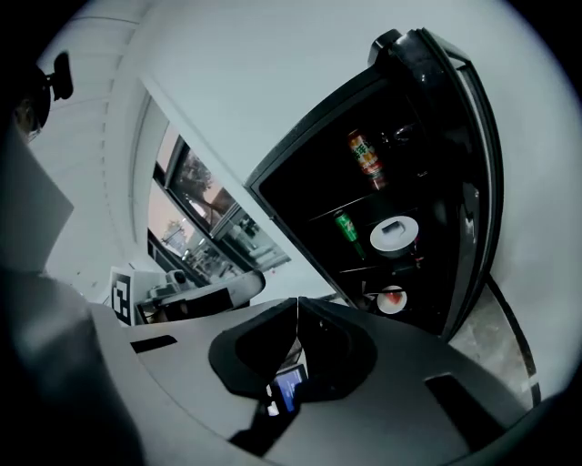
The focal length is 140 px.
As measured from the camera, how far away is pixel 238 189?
68.4cm

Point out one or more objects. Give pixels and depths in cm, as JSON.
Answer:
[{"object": "orange can", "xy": [366, 157], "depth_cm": 28.2}, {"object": "green can", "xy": [346, 228], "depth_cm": 46.2}]

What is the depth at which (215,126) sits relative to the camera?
19.93 inches

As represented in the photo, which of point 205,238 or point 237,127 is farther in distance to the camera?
point 205,238

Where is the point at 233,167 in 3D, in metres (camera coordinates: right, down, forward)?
(-0.309, -0.324, 0.616)

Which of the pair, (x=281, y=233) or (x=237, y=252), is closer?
(x=281, y=233)

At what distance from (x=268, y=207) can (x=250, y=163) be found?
0.406 meters

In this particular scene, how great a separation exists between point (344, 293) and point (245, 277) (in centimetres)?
42.2

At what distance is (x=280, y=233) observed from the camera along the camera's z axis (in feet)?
2.577

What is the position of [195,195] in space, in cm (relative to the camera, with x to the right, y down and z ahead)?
(-98.0, -36.2, 116.4)

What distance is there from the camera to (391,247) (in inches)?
13.75

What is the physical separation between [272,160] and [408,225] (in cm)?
41.6

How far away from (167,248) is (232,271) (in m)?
1.393

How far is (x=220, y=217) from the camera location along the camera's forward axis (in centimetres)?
126.8

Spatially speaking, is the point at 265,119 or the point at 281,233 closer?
the point at 265,119

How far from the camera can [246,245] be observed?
1462mm

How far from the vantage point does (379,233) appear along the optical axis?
408 millimetres

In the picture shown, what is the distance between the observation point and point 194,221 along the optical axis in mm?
1271
